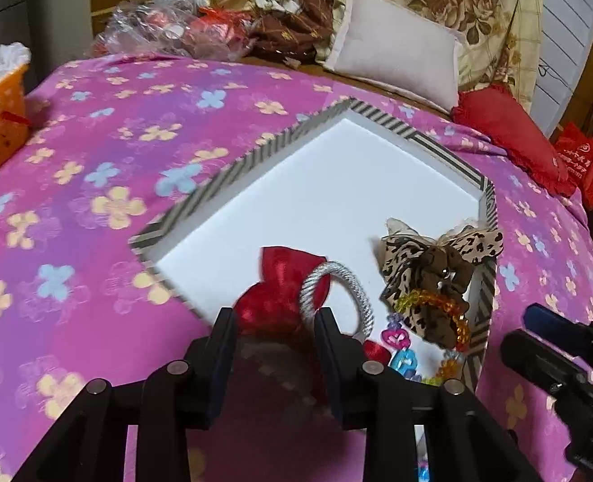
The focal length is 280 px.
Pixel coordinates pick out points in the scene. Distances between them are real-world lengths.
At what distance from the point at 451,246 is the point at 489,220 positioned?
98mm

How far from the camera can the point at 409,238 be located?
19.7 centimetres

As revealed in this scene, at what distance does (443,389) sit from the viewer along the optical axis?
0.218 feet

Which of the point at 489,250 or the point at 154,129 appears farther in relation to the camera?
the point at 154,129

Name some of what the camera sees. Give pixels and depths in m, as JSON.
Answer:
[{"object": "red bow", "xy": [282, 289], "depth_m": 0.158}]

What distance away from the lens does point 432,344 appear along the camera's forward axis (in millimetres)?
179

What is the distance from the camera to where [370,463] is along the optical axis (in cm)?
4.6

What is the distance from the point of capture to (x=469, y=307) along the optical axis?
0.196 meters

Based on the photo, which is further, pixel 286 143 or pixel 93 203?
pixel 286 143

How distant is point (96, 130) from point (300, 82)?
1.152 feet

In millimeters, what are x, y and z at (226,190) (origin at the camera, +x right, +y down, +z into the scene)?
(-55, -39, 210)

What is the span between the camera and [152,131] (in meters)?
0.282

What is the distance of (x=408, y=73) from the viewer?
600 millimetres

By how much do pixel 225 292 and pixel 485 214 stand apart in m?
0.295

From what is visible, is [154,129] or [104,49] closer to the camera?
[154,129]

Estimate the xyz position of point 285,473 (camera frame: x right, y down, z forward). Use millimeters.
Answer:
(-4, 130, 115)

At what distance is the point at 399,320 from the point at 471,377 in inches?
2.71

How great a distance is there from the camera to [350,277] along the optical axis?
0.187 m
